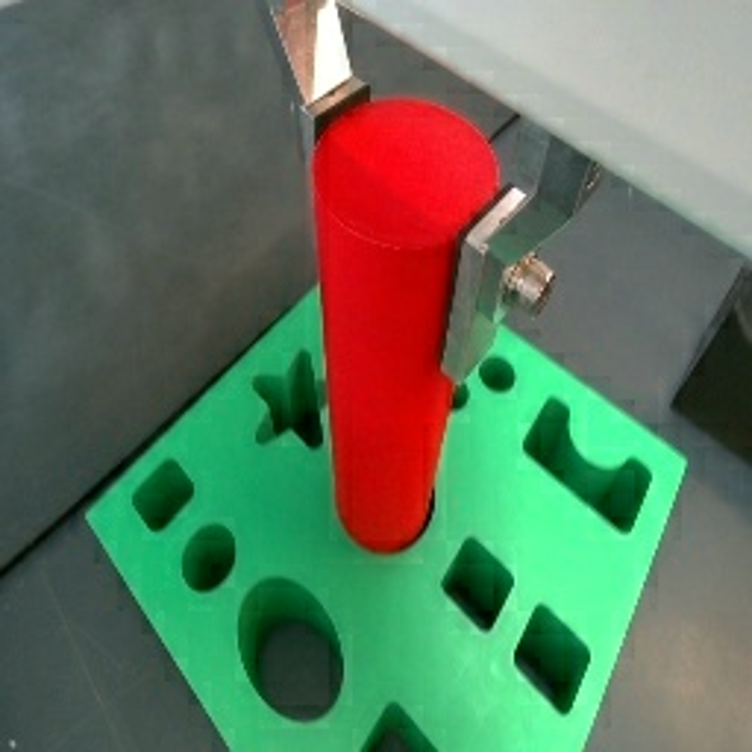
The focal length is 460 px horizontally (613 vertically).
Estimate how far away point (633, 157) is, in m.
0.07
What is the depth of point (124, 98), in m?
0.29
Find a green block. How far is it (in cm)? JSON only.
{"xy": [506, 624], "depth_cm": 20.9}
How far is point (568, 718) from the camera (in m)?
0.19
